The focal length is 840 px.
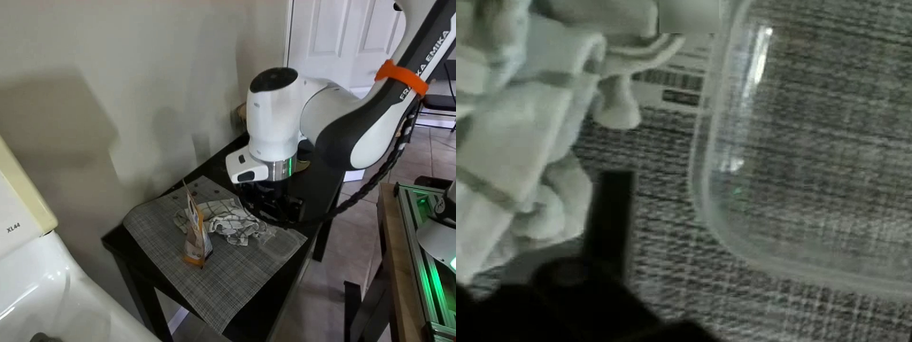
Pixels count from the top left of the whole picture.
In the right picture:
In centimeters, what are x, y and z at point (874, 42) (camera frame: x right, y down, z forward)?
(5.7, -3.9, 25.2)

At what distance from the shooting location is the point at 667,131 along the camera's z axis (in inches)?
10.17

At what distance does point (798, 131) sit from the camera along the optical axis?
258 millimetres

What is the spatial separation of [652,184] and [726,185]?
23 mm

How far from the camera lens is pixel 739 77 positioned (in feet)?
0.833

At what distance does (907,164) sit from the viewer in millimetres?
260

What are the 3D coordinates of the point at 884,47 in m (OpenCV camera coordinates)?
(0.060, -0.037, 0.252)

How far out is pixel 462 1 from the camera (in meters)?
0.202

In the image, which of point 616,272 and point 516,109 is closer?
point 616,272

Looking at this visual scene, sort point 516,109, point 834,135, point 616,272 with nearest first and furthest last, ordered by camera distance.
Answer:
1. point 616,272
2. point 516,109
3. point 834,135

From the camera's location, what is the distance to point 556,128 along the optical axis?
215mm

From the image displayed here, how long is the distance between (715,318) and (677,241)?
0.029m

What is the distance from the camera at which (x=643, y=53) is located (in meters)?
0.237

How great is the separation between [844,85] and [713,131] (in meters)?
0.042

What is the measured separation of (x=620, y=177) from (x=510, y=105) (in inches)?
2.67

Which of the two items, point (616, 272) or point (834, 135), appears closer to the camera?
point (616, 272)

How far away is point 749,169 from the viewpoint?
0.261 m
